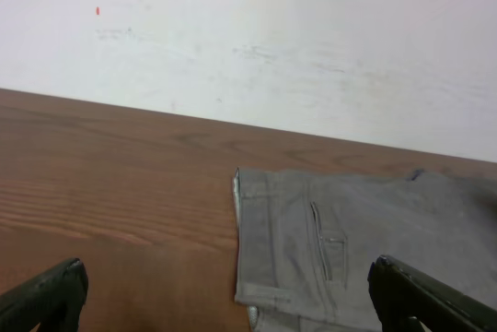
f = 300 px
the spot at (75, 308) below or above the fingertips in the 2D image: below
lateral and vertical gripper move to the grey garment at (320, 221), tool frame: 12.1 centimetres right, then 16.8 centimetres down
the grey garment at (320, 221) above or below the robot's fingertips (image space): above
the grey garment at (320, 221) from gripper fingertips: 32.7 centimetres
